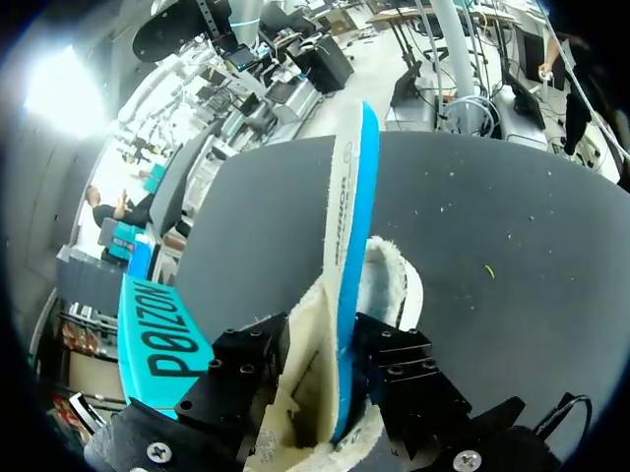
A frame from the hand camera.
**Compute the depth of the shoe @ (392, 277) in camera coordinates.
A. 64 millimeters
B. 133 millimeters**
B.

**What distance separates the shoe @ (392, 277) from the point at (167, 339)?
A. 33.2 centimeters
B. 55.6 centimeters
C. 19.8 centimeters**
A.

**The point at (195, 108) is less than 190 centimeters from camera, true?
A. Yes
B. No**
B.

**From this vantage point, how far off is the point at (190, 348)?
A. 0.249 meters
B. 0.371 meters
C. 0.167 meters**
A.

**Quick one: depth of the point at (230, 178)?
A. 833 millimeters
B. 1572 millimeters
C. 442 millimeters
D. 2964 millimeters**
C.

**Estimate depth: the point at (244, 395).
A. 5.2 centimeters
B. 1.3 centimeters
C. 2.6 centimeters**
A.

